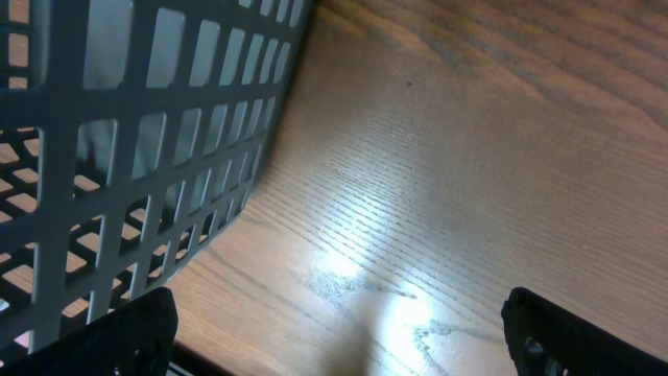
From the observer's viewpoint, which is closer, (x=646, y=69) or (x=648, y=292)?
(x=646, y=69)

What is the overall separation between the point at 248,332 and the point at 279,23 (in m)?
0.306

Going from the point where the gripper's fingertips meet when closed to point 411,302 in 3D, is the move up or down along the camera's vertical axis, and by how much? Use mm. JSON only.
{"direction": "down", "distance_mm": 66}

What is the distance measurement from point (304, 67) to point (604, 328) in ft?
1.015

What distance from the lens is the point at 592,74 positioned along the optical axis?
21.8 centimetres

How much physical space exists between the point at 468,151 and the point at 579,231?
0.324 feet

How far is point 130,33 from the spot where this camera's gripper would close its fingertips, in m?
0.098

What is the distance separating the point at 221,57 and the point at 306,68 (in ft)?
0.437

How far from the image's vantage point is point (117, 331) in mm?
75

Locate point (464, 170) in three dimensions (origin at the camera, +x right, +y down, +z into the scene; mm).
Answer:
(98, -14, 257)

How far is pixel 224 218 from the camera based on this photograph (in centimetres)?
24.4

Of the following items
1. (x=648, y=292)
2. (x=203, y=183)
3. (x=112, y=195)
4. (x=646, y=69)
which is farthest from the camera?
(x=648, y=292)

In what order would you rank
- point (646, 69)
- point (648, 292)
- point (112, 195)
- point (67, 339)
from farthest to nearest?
point (648, 292) → point (646, 69) → point (112, 195) → point (67, 339)

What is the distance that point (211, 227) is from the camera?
223 millimetres

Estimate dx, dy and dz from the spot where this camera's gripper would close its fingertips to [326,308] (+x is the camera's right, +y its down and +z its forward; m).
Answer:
(-0.009, 0.082, 0.231)

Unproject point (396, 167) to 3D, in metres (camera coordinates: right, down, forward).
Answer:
(0.048, -0.017, 0.272)

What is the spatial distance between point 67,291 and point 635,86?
317mm

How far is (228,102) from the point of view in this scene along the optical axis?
0.171m

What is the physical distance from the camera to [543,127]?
0.235 metres

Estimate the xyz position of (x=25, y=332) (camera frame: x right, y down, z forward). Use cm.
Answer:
(-9.8, 4.5, 10.6)

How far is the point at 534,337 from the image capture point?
7.8 cm

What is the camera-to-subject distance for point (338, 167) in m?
0.285

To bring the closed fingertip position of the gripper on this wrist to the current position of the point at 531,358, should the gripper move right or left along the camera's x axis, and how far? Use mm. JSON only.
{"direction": "right", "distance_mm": 47}

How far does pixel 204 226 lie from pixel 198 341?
0.774ft

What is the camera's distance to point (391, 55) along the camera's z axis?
25.1cm

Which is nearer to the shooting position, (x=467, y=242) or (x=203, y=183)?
(x=203, y=183)

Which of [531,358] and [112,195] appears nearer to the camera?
[531,358]
